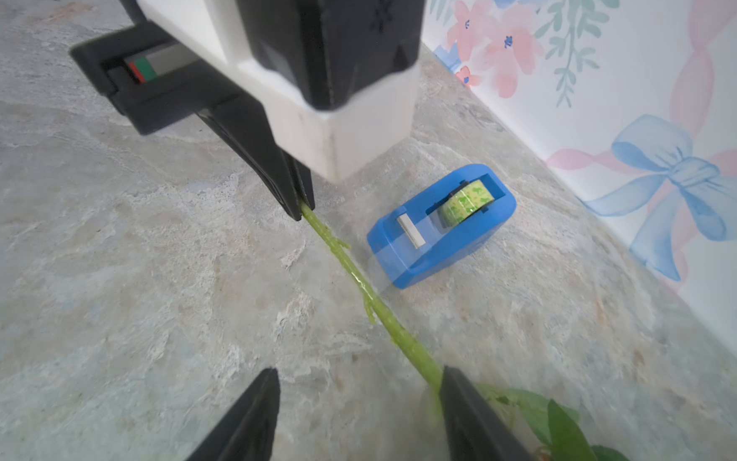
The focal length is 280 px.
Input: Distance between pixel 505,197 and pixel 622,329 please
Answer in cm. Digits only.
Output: 17.2
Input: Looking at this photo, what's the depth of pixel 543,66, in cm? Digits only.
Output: 34.6
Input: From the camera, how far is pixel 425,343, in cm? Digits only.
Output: 20.8
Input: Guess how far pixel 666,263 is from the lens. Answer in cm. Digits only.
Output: 33.0
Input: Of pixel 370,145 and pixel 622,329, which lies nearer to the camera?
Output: pixel 370,145
